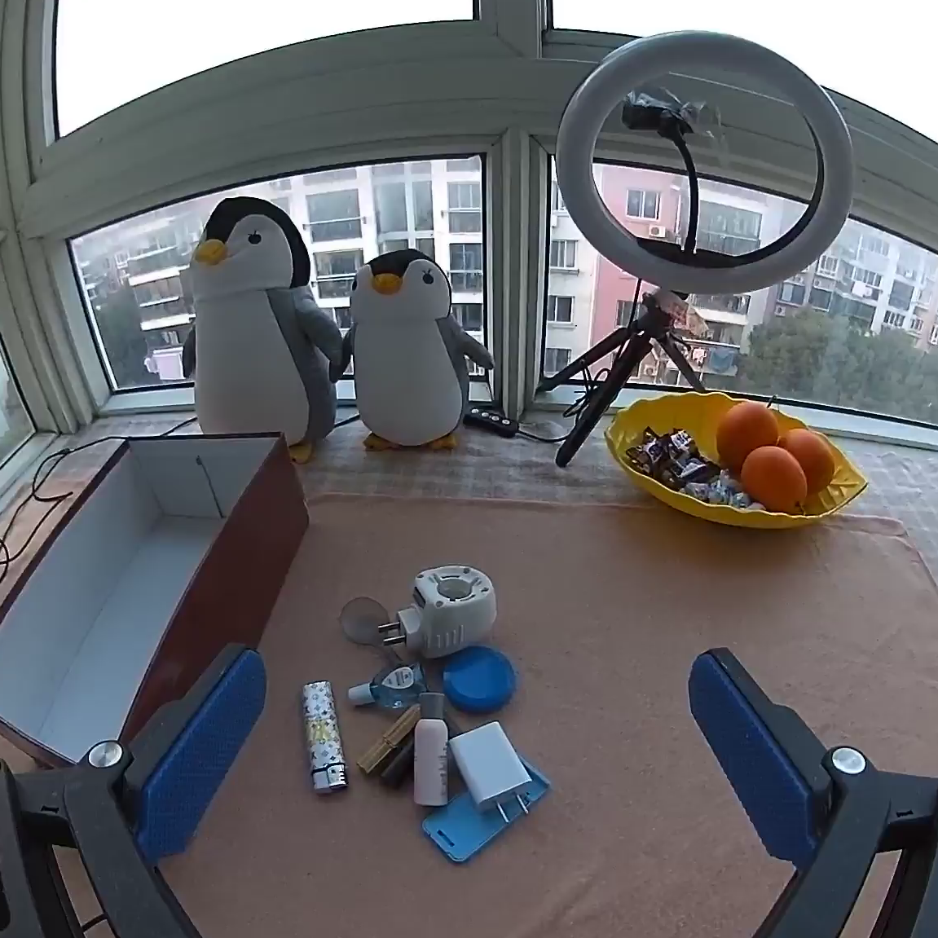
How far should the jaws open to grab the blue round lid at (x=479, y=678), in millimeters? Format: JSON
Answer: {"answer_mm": 50}
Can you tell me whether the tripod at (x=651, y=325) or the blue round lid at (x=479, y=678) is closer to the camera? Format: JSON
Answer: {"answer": "blue round lid"}
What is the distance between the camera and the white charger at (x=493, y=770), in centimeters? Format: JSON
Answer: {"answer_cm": 26.7}
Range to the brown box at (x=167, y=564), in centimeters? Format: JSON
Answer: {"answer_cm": 42.6}
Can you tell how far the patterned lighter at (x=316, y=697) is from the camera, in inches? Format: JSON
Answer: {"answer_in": 12.6}
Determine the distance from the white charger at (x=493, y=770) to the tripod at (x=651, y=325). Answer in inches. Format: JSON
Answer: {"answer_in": 16.8}
